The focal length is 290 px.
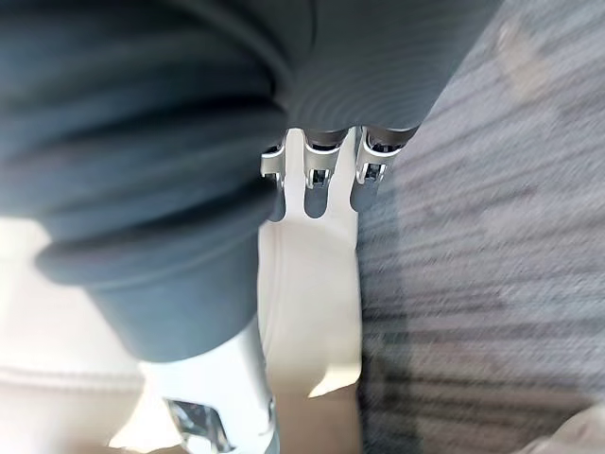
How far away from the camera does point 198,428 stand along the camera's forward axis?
8.6 centimetres

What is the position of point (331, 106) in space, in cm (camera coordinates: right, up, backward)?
(1.0, 3.6, -7.9)

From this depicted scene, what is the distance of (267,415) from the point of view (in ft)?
0.320

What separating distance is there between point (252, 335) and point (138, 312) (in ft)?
0.122

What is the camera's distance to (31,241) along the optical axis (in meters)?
0.184

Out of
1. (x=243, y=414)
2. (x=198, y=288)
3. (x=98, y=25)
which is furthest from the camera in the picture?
(x=243, y=414)

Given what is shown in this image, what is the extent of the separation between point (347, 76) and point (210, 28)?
3.5 centimetres

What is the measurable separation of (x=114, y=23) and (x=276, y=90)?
30 mm

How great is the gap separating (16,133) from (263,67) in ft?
0.146

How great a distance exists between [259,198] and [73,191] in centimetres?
3.5

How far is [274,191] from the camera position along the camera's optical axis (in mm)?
71

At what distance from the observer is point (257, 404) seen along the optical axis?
0.306 feet

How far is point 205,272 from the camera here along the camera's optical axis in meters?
0.062

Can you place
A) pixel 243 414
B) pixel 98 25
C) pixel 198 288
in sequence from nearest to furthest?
pixel 98 25 < pixel 198 288 < pixel 243 414

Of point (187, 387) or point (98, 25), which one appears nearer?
point (98, 25)

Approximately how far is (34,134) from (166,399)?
2.93 inches

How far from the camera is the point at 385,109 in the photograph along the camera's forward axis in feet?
0.271

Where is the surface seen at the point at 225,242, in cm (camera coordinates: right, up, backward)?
(-1.5, -0.1, -6.2)

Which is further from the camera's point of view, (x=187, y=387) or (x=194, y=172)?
(x=187, y=387)

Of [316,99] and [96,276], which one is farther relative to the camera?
[316,99]

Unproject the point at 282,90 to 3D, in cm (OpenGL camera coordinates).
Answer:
(-0.3, 3.3, -6.4)

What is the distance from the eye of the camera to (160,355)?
0.244ft

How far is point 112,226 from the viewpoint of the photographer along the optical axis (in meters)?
0.053
